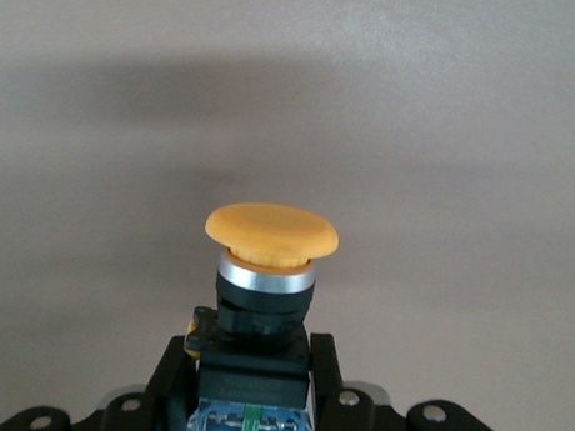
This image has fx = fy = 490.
**Question:** Give the depth of the point at column 435, row 100 relative to the camera.
a. 22cm b. 3cm c. 6cm d. 12cm
**Answer:** a.

**Question:** What's the camera depth reading for the point at column 491, row 351?
a. 5cm b. 26cm c. 12cm
**Answer:** b.

**Question:** The point at column 414, row 410 and the point at column 371, row 73: which is further from the camera?
a. the point at column 414, row 410 b. the point at column 371, row 73
**Answer:** b.

**Question:** For the log: distance between the point at column 435, row 100 and the point at column 491, row 351?
a. 14cm b. 29cm c. 60cm d. 125cm
**Answer:** a.

**Question:** How far off is the point at column 71, row 249 from whoever took this picture?
a. 42cm b. 15cm c. 25cm
**Answer:** c.

**Question:** the depth at the point at column 221, row 181?
a. 54cm b. 36cm c. 16cm d. 24cm
**Answer:** d.

